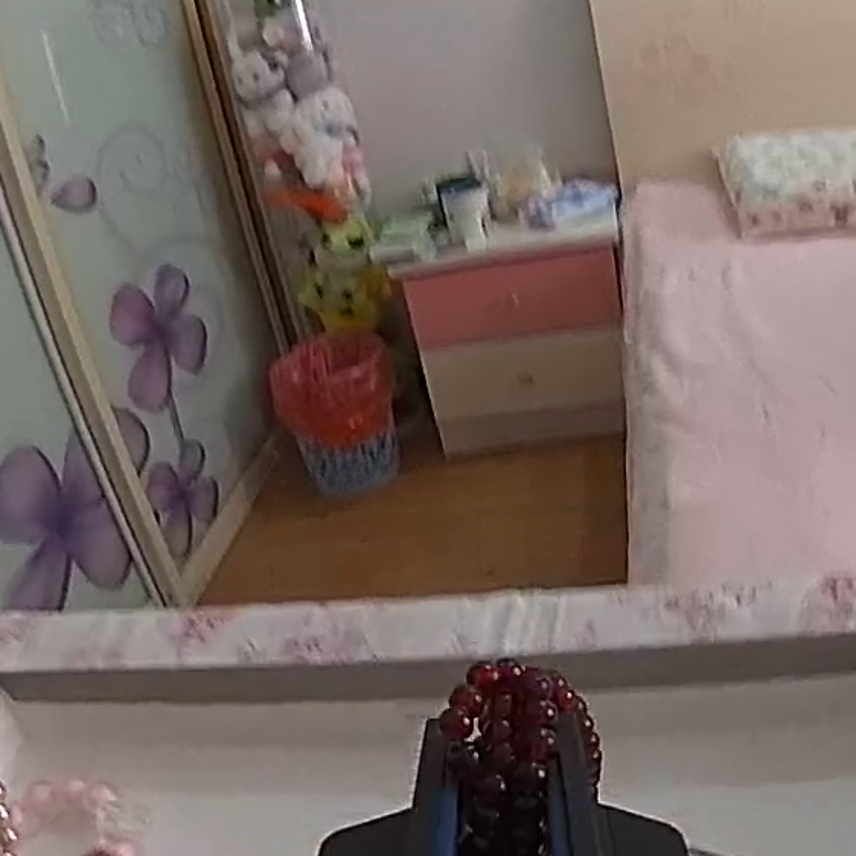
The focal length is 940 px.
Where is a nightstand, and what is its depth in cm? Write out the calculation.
Pixel: (515, 320)
Opposite edges: (501, 225), (530, 443)
Apparent size = √((530 − 501)² + (443 − 225)²) = 220 px
Actual size ≈ 46.4 cm
Distance = focal length × actual size / apparent size = 940 × 46.4 / 220 = 198.3 cm
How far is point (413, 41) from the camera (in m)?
1.943
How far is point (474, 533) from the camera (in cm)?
179.4
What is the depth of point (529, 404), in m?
1.971
